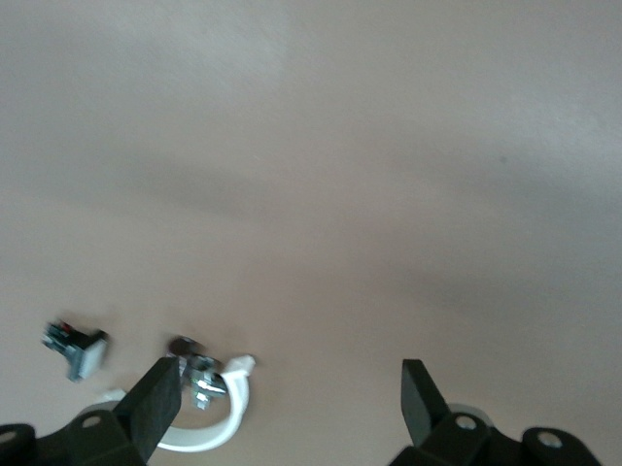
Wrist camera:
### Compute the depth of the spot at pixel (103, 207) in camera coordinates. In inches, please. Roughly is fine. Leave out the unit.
14

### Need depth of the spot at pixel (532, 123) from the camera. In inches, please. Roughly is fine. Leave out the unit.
11

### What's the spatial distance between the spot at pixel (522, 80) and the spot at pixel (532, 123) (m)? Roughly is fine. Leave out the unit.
0.03

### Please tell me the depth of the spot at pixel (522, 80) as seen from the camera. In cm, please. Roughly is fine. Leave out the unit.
28

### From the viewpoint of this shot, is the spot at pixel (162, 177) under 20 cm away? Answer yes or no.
No

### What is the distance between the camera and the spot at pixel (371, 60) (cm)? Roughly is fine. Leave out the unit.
29

